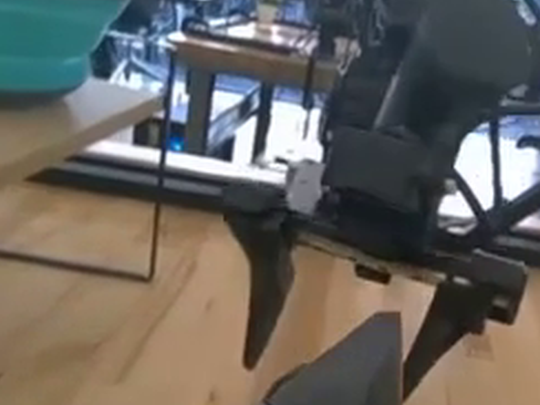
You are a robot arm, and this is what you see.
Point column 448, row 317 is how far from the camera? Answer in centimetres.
37.2cm.

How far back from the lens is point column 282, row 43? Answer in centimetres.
220.2cm.

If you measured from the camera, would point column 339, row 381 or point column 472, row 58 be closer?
Point column 339, row 381.

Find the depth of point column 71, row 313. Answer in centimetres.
52.5cm.

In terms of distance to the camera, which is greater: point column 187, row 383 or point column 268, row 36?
Point column 268, row 36.

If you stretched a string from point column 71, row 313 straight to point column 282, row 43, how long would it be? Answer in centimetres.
177.3cm.

